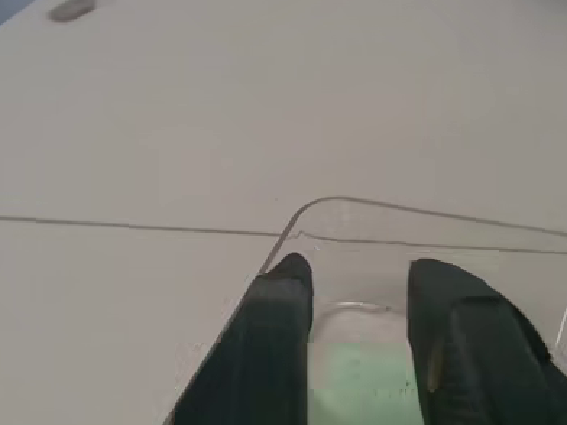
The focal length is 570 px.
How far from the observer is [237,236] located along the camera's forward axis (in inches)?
10.72

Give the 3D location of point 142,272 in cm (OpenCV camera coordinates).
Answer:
(-6.4, 2.8, 26.3)

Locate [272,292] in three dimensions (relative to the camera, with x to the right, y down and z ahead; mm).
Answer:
(-1, 11, 78)

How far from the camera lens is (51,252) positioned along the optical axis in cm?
28.6

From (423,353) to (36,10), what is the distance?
2.058 ft

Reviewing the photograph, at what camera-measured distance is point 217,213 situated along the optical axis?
0.288 metres

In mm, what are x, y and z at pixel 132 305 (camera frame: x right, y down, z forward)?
(-65, 41, 249)

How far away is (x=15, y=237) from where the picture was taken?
30.1 centimetres

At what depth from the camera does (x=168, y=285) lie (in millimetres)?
255

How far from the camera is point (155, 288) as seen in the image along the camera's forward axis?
25.5cm

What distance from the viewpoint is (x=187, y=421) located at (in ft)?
0.206

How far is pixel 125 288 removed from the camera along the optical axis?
258mm

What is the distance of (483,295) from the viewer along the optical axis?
7.5cm
